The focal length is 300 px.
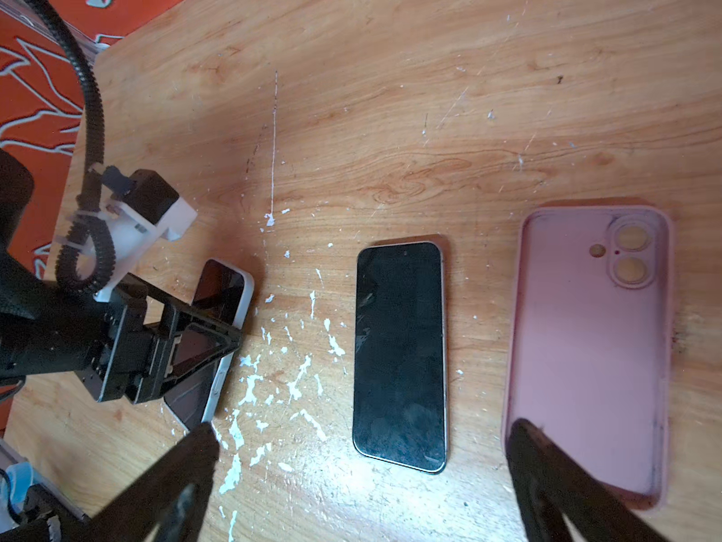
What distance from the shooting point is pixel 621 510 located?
0.062 metres

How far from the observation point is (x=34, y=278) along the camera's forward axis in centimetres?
19.3

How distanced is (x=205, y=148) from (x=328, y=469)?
376 millimetres

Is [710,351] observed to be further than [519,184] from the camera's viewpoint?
No

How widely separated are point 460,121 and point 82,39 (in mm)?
839

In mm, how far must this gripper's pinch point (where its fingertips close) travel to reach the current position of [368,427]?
145

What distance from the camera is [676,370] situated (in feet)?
0.523

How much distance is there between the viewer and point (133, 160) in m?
0.481

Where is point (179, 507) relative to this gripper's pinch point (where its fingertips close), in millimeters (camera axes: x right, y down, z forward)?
(-46, 9, -16)

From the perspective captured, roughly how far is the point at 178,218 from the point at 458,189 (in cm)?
22.0

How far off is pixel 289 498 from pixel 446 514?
0.131 metres

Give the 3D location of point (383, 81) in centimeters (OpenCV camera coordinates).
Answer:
(2.1, -16.5, 27.7)

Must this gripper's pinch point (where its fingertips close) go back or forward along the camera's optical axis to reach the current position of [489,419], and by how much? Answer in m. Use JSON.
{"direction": "forward", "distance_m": 0.102}

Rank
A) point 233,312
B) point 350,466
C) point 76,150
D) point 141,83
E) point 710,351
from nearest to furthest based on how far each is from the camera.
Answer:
point 710,351
point 350,466
point 233,312
point 141,83
point 76,150

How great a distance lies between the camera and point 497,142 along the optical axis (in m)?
0.220

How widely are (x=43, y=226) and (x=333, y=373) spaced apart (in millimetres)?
725

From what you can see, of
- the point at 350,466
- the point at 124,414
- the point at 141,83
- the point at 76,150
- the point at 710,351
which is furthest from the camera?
the point at 76,150

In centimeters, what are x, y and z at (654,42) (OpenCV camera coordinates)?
(18.3, -13.4, 18.4)

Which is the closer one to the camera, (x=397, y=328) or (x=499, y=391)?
(x=499, y=391)

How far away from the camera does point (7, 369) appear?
18.0 centimetres

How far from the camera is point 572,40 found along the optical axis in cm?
20.6

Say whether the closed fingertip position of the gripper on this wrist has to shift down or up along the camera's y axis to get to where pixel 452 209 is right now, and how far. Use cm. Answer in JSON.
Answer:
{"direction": "up", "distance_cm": 9.2}

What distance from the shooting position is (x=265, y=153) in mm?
338

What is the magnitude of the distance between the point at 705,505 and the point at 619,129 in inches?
7.58

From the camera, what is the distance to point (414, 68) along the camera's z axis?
0.263 meters

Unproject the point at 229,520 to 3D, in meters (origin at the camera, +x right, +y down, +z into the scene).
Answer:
(-0.119, 0.212, 0.282)
